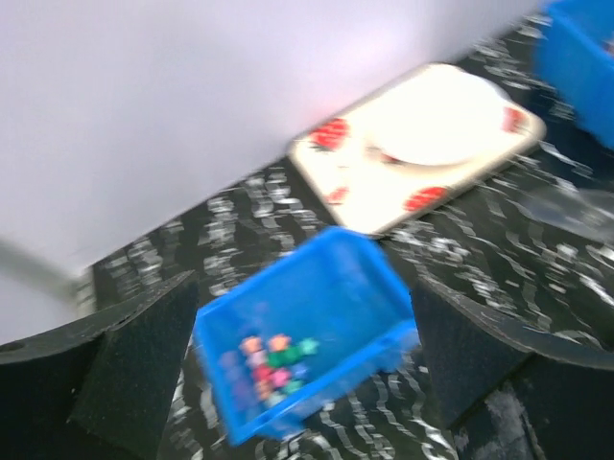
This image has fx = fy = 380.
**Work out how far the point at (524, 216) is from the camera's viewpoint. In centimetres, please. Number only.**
51.0

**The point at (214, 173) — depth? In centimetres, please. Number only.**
66.9

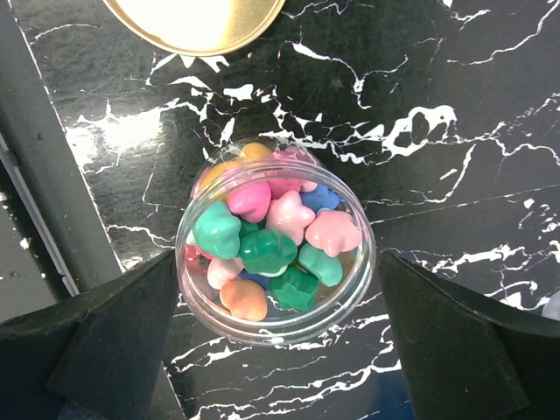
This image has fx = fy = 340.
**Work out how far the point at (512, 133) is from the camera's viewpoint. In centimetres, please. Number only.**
19.9

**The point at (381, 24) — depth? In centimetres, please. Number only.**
16.6

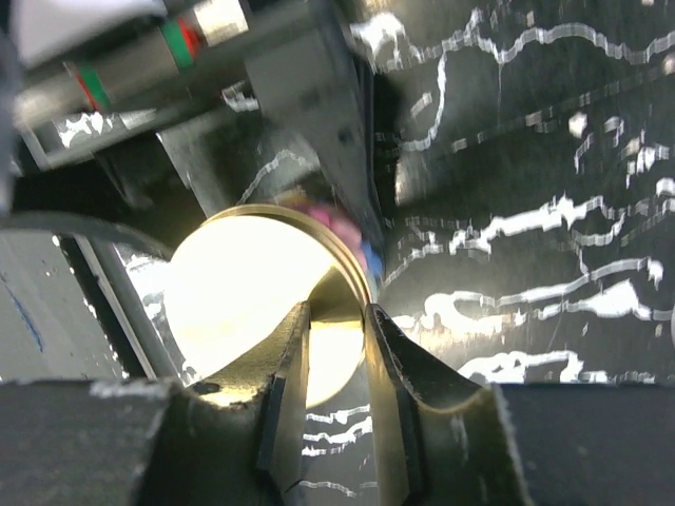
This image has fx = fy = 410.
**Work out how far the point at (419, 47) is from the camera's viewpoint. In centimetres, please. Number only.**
17.6

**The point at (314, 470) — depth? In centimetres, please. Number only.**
26.3

